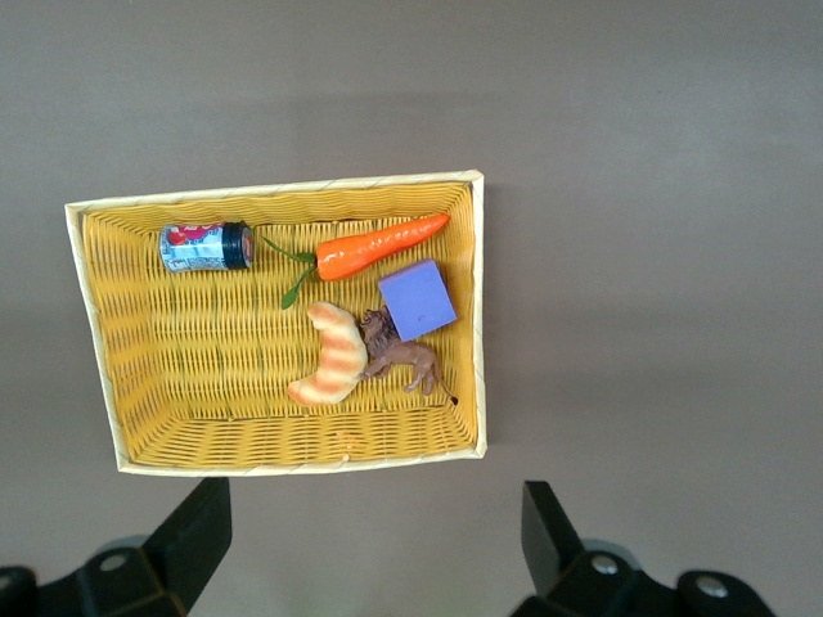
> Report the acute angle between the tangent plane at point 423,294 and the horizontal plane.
10 degrees
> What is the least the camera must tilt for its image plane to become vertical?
79 degrees
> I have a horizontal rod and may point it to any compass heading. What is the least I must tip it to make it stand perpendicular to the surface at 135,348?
21 degrees
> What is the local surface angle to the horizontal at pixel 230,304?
0 degrees
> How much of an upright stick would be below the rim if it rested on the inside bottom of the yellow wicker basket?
6.3 cm
